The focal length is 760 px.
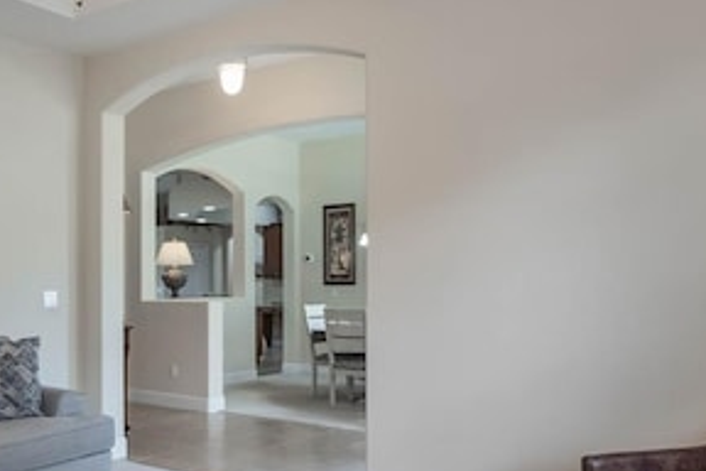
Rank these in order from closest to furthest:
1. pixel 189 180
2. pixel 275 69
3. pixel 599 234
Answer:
pixel 599 234 < pixel 275 69 < pixel 189 180

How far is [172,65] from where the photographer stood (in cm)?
483

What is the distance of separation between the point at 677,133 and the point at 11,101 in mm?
3769

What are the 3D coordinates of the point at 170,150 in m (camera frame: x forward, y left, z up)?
(7.20, 1.78, 0.82)

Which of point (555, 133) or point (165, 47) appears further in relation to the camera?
point (165, 47)

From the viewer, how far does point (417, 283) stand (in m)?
3.92

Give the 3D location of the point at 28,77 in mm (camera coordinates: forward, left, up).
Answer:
(4834, 2172, 1064)

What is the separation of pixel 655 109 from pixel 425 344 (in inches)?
56.4

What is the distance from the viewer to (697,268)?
3331 mm

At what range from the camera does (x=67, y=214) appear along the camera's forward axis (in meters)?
5.05

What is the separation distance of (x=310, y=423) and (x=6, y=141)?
3.48m

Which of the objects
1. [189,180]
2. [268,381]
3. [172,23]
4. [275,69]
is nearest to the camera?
[172,23]

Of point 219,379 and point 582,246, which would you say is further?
point 219,379

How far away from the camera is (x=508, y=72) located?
376 centimetres

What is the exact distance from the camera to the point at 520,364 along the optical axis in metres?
3.65

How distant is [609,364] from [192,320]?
4.56 meters

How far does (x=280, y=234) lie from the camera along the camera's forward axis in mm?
11231

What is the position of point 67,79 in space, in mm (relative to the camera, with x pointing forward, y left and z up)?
(5139, 2014, 1101)

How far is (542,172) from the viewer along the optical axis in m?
3.65

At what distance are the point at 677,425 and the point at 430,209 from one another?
1414 millimetres

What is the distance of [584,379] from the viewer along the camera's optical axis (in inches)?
138

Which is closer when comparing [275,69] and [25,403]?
[25,403]

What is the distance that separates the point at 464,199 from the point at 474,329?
62 cm
